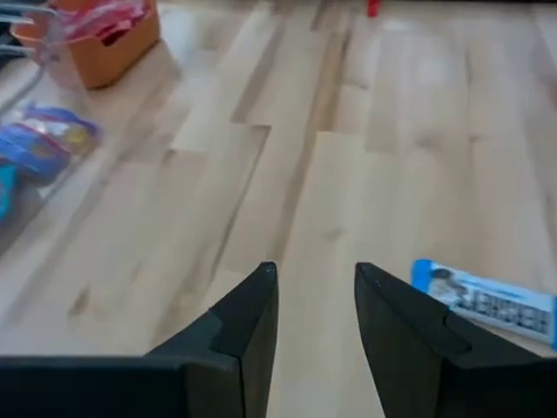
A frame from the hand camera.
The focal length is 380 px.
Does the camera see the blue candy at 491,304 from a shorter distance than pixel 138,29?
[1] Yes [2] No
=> [1] Yes
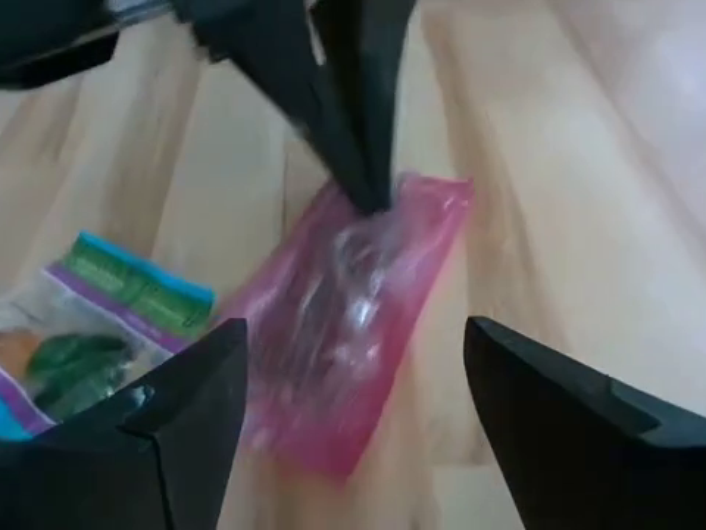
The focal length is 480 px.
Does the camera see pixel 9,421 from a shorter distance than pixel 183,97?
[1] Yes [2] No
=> [1] Yes
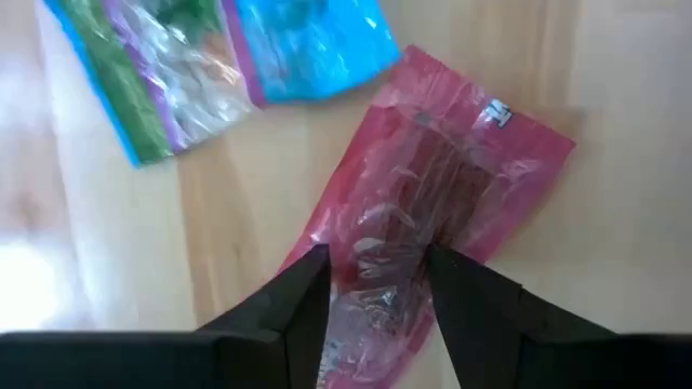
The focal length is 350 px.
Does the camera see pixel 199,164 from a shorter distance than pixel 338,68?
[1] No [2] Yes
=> [1] No
